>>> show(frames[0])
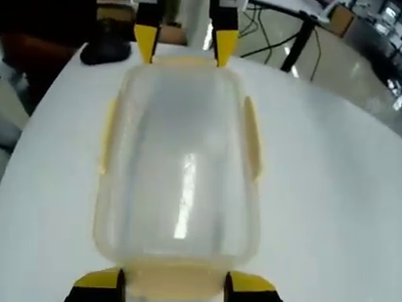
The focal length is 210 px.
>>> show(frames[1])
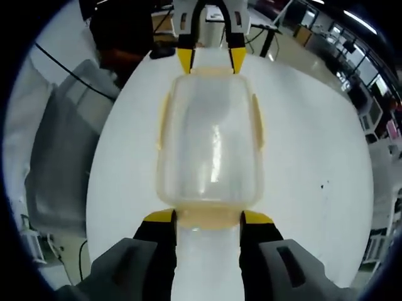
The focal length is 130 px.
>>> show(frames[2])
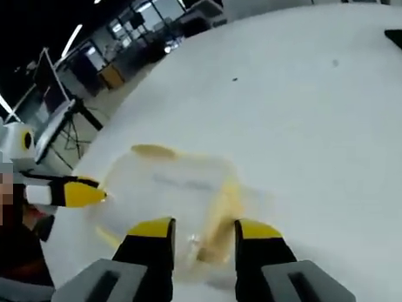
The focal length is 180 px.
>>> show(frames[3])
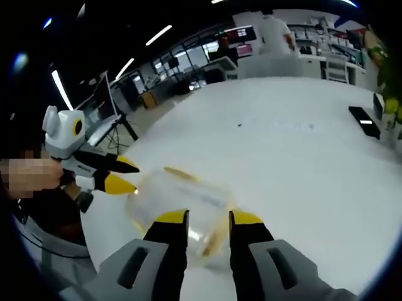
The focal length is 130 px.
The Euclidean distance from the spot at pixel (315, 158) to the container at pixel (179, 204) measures 11.6 inches.
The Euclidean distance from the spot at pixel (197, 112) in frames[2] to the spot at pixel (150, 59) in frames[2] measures 193.7 inches.
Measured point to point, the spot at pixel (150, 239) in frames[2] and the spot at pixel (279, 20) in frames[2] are 29.2 inches apart.
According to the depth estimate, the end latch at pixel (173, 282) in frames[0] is 4.0 inches from the camera.
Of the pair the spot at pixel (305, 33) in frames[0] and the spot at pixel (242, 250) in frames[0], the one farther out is the spot at pixel (305, 33) in frames[0].
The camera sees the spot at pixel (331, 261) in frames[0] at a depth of 8.7 inches.
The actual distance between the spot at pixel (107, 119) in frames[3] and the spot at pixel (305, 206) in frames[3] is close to 35.7 inches.
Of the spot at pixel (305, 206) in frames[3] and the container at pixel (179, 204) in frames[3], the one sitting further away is the container at pixel (179, 204) in frames[3].
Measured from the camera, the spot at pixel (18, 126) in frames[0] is 9.5 inches away.
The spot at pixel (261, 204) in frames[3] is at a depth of 7.6 inches.
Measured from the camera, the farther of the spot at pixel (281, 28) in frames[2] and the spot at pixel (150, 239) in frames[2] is the spot at pixel (281, 28) in frames[2].
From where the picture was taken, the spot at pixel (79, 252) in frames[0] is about 7.0 inches away.
